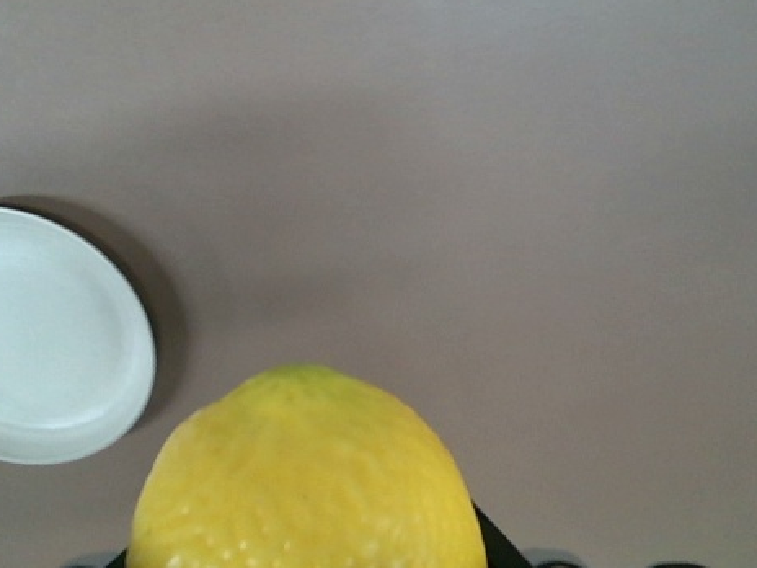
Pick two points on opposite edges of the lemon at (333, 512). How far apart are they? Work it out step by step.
Real size ~ 6.1 cm
Edge pixels: (136, 512), (473, 512)
Size in pixels = 473 - 136 = 337 px
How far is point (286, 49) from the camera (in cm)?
37.9
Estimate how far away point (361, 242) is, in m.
0.424
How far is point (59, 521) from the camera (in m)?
0.506
